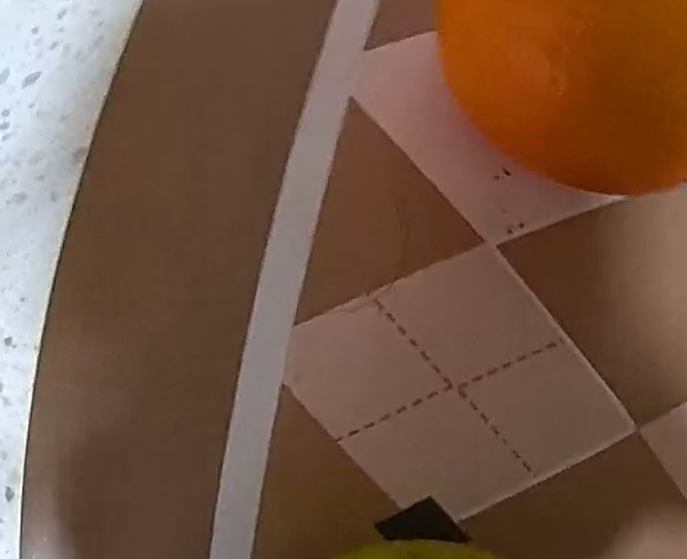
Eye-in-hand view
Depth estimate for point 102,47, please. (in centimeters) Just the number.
12.8

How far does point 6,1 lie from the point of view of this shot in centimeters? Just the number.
12.8

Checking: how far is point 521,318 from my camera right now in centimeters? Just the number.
12.6

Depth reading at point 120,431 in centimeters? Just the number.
11.8

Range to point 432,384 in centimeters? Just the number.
12.3

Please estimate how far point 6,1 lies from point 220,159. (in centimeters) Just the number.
7.3

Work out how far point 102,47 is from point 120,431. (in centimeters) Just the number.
8.3

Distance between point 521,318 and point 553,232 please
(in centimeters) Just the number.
2.0

